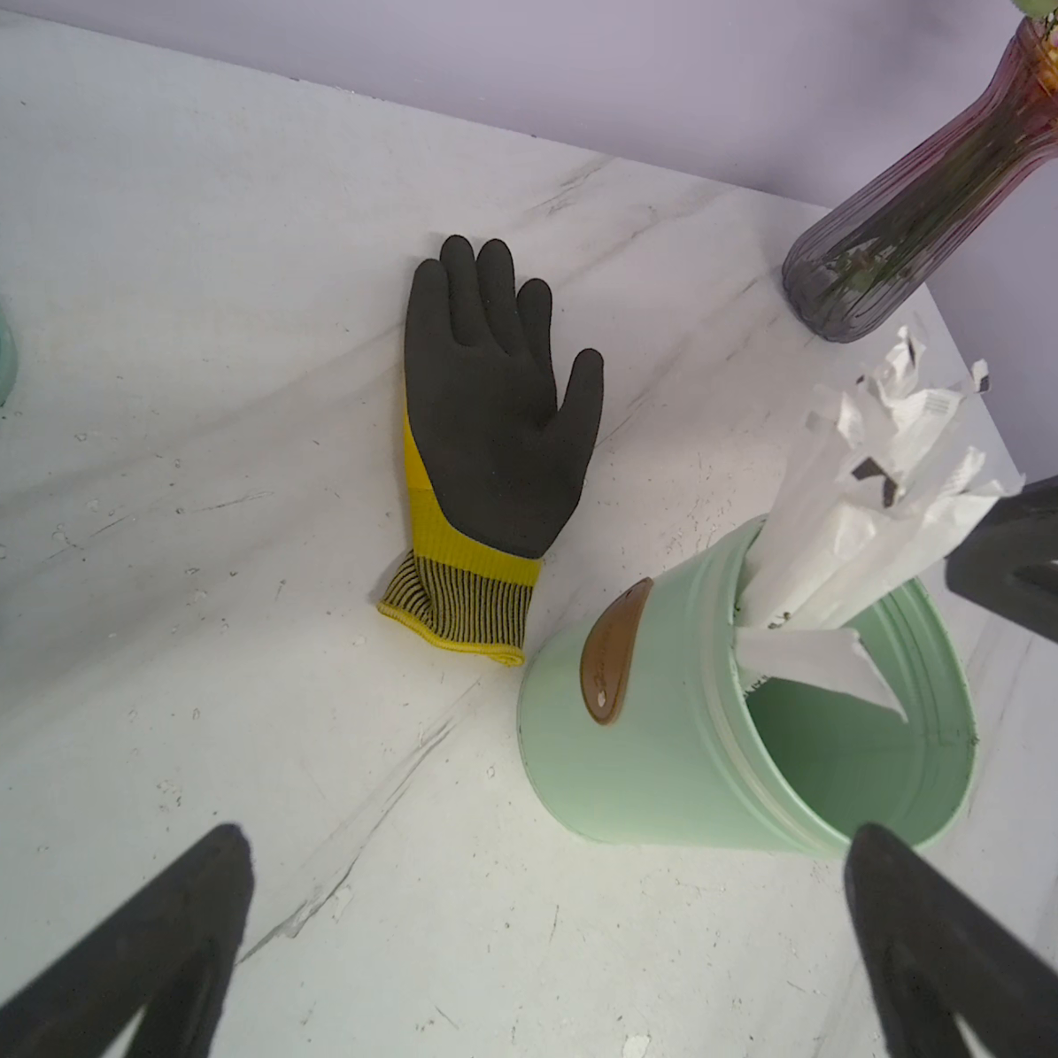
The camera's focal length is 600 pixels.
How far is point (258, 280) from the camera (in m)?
0.317
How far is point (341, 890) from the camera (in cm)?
23.9
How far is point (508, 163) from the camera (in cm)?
43.8
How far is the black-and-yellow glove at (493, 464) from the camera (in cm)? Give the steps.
True size ≈ 22.4 cm
Edge pixels: (476, 652), (513, 264)
Apparent size = √((513 - 476)² + (652 - 264)²) = 390 px
Distance = focal length · true size / apparent size = 600 · 22.4 / 390 = 34.5 cm
